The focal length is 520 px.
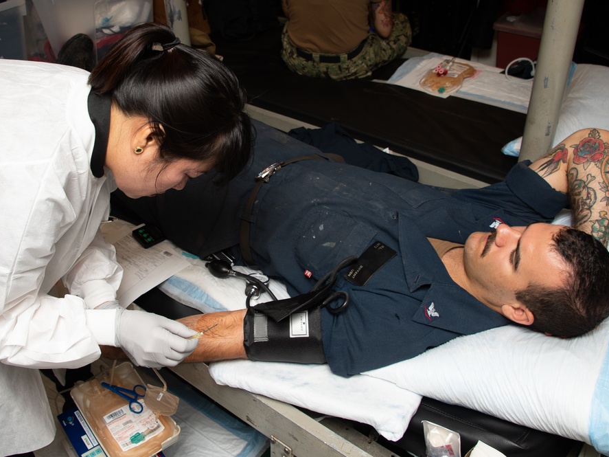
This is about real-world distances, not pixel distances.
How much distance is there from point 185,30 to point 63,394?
59.2 inches

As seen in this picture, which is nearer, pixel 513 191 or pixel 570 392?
pixel 570 392

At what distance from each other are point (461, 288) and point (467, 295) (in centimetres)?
2

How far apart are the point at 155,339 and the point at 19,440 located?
453 mm

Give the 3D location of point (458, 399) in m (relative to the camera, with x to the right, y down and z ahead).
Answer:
(0.37, 0.41, 1.25)

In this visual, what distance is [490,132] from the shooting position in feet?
7.59

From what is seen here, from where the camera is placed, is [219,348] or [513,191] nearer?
[219,348]

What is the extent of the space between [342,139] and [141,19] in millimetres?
1016

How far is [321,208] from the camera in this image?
1.55 meters

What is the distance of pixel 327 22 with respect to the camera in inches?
107

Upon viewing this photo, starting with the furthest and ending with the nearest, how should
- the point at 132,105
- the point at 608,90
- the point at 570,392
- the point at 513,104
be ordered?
the point at 513,104 → the point at 608,90 → the point at 570,392 → the point at 132,105

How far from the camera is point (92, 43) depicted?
2.09 metres

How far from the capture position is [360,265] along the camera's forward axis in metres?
1.42

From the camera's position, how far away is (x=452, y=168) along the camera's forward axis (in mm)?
2137

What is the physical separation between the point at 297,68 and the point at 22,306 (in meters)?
2.23

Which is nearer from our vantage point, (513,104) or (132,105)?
(132,105)

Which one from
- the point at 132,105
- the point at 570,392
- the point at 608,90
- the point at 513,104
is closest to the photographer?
the point at 132,105

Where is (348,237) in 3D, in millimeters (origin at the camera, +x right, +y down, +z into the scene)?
(124, 25, 1471)

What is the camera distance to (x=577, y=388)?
3.83ft

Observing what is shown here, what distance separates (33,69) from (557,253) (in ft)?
4.12

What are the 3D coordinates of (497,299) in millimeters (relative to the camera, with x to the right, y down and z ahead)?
(512, 190, 1386)

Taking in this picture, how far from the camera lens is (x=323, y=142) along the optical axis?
7.29 feet

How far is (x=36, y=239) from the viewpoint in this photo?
35.3 inches
